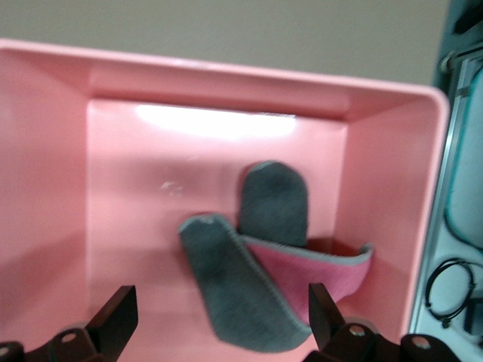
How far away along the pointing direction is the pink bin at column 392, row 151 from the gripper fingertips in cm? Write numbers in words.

Five centimetres.

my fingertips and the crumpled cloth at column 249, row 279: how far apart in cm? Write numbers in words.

Nine centimetres.

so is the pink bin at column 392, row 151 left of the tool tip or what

No.

